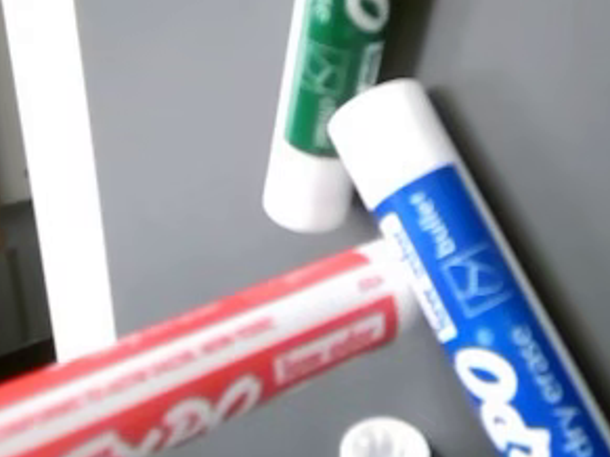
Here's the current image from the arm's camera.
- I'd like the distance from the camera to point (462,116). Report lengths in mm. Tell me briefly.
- I'd say 110 millimeters.
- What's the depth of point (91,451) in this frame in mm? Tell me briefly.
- Somewhere near 94 millimeters.
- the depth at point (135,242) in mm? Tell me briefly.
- 268 millimeters or so.
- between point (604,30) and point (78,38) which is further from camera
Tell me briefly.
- Point (78,38) is the more distant one.
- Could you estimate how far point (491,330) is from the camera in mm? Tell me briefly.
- It's 102 millimeters away.
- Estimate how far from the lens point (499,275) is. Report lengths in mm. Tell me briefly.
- I'd say 103 millimeters.
